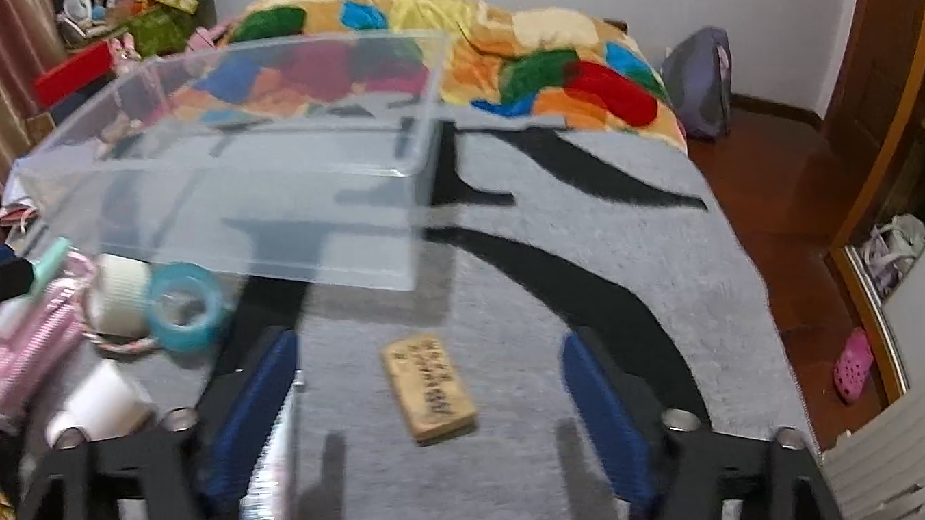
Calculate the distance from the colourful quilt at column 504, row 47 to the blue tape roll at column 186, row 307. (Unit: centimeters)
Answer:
Roughly 73.3 cm in a straight line.
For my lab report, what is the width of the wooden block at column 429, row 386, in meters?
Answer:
Looks like 0.024 m.
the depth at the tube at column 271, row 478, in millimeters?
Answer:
Roughly 118 mm from the viewpoint.
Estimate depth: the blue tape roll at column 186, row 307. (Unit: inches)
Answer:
Maybe 7.5 in.
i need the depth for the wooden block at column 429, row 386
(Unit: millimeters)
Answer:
It's roughly 147 mm from the lens.
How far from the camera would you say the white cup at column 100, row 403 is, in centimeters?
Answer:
About 12.0 cm from the camera.
